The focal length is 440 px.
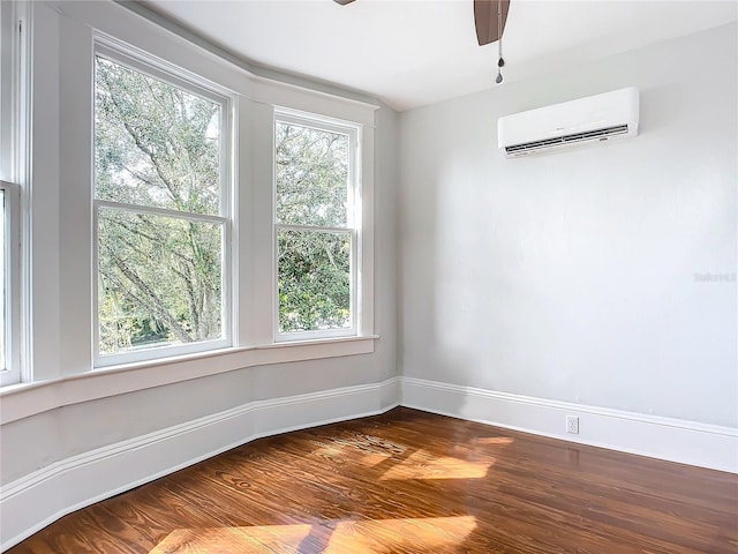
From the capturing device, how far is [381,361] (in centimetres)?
381

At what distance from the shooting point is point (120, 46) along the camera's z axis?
2350mm

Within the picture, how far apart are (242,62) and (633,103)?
8.30 feet

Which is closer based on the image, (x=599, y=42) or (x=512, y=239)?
(x=599, y=42)

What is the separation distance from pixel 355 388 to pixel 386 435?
552 mm

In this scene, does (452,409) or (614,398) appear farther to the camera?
(452,409)

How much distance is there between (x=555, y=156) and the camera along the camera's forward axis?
3154 mm

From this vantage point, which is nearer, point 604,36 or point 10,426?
point 10,426

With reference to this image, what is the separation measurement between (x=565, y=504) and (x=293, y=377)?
1939 mm

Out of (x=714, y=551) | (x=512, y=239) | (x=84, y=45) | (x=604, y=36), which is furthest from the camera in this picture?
(x=512, y=239)

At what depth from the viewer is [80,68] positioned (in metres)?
2.16

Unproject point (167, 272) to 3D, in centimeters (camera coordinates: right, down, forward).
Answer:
(-120, -2, 263)

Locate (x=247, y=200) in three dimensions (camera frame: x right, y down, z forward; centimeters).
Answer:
(-84, -53, 305)

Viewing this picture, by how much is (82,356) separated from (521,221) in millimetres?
2924

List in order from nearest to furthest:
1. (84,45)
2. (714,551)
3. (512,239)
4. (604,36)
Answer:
(714,551) → (84,45) → (604,36) → (512,239)

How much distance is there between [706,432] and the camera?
2615 mm

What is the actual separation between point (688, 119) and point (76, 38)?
3.42m

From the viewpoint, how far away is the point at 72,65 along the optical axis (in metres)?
2.13

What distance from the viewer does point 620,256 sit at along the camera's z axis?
290 centimetres

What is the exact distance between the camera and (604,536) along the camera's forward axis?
6.37ft

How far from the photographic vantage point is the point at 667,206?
9.02 feet

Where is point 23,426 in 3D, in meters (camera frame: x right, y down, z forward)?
(-1.51, 0.65, 1.93)

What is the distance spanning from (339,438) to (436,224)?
6.18 feet
